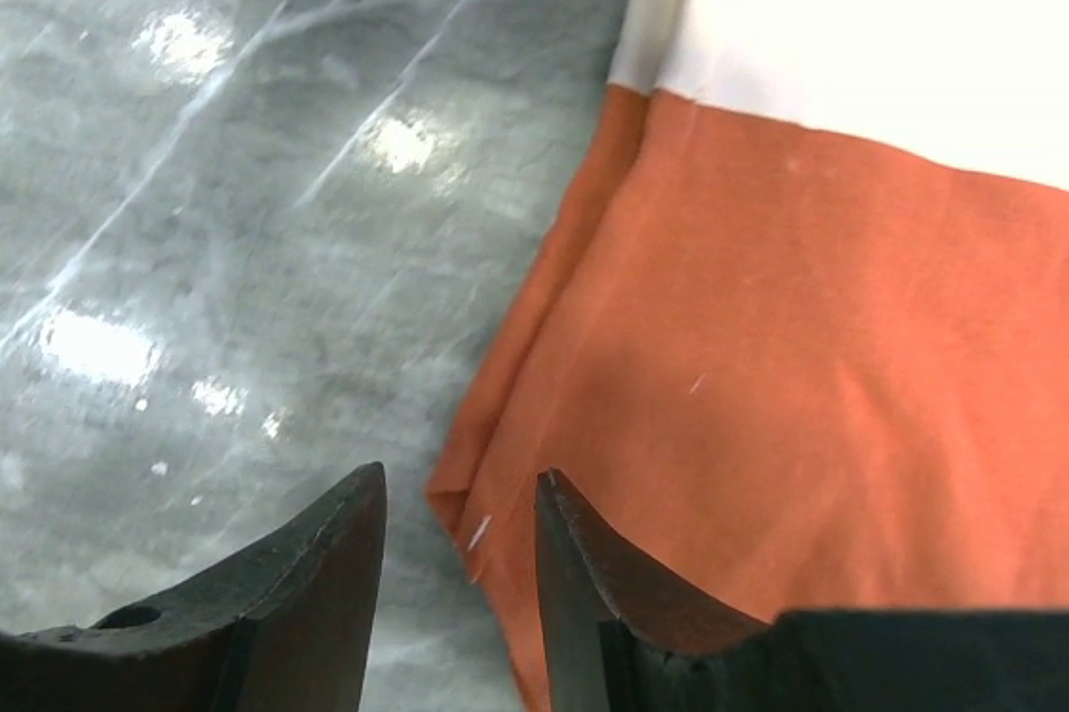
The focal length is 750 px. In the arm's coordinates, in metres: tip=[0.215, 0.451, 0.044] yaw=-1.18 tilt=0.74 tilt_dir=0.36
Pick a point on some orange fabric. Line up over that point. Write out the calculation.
Orange fabric: pixel (800, 371)
Where the gripper would land: (459, 458)
Offset right in the image ≈ 0.080 m
Offset up in the image ≈ 0.020 m
Image right, in the arm's axes = (cos(yaw), sin(yaw)) = (cos(-1.18), sin(-1.18)) = (0.381, -0.925)
Image up, in the arm's axes = (-sin(yaw), cos(yaw)) = (0.925, 0.381)
Move = offset right × image right + offset up × image up = 0.080 × (0.381, -0.925) + 0.020 × (0.925, 0.381) = (0.049, -0.066) m
Goal = tip + move = (0.215, 0.451) + (0.049, -0.066) = (0.264, 0.385) m
Length of the move = √(0.049² + (-0.066)²) = 0.082 m
Lined up before the move (within 0.02 m)? 0.082 ≥ 0.02, so no
